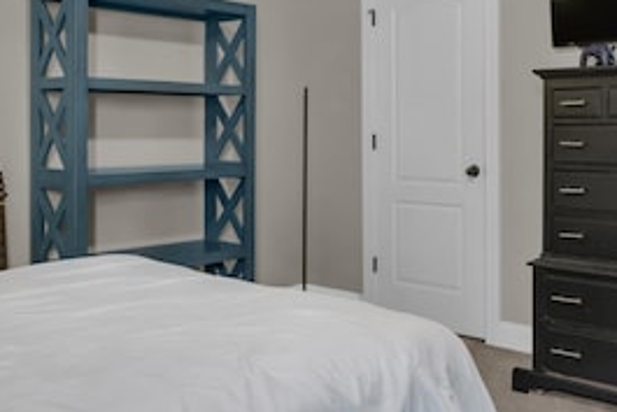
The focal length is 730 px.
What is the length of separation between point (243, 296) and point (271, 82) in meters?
2.79

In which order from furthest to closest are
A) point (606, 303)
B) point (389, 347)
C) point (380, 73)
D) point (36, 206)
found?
point (380, 73)
point (36, 206)
point (606, 303)
point (389, 347)

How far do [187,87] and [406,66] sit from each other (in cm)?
134

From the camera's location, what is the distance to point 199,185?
14.6 ft

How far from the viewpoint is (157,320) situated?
1989mm

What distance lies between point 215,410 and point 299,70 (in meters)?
3.74

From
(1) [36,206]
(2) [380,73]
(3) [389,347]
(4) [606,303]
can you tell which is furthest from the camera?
(2) [380,73]

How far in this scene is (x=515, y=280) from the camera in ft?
13.1

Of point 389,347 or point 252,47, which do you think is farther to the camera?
point 252,47

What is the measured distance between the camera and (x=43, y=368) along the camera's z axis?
1.61 meters

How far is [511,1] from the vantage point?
12.6 feet

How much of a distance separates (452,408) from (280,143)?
3.25 meters

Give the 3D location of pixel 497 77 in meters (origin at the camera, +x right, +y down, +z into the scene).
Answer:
(1.06, -0.72, 3.94)

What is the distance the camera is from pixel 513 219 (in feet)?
13.0

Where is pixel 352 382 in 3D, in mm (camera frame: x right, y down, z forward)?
(100, 376, 1599)

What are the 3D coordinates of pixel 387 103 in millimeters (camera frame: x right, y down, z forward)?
(501, -646, 4475)

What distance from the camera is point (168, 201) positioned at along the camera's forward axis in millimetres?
4304

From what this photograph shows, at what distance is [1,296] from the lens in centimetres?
229

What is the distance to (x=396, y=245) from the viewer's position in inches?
178

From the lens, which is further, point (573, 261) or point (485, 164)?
point (485, 164)

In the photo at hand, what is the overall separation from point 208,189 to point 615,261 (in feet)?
7.80

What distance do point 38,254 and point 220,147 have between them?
1189 mm

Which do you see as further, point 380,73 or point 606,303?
point 380,73
